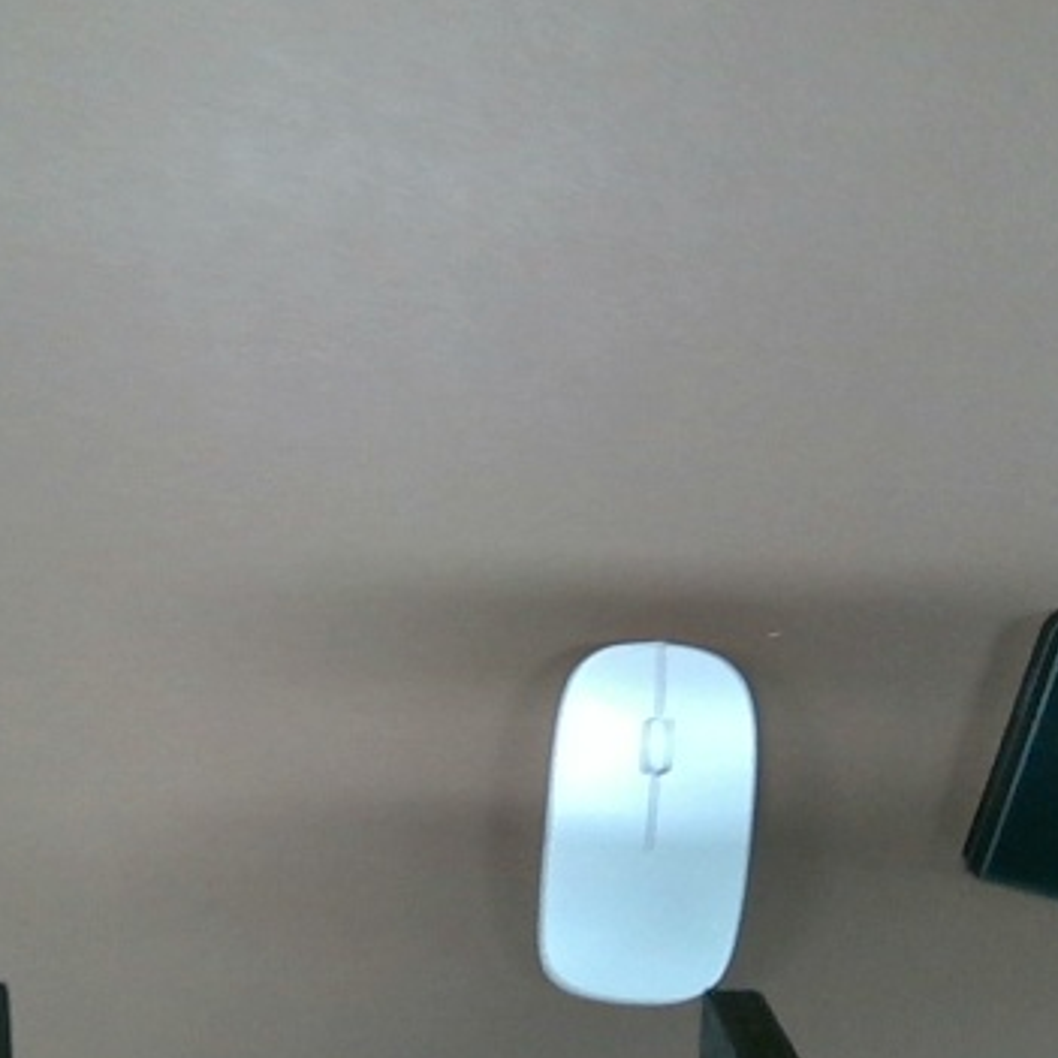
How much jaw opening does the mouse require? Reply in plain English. My estimate is 2.3 inches.
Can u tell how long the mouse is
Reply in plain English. Maybe 4.4 inches.
